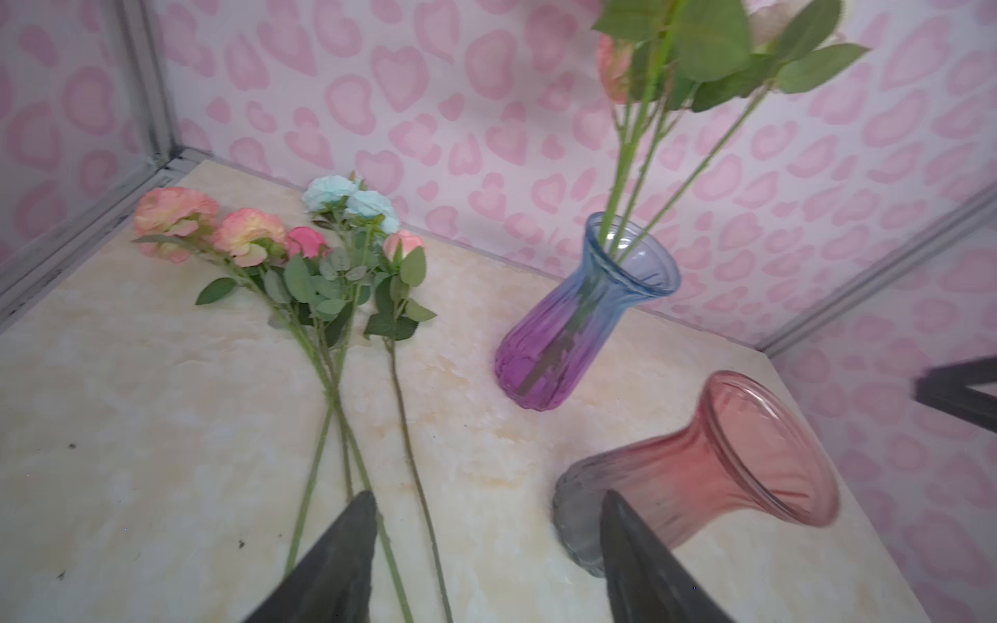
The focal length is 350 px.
the pink rose @ column 251, row 232 distance (gripper tips) (centimeters): 40.5
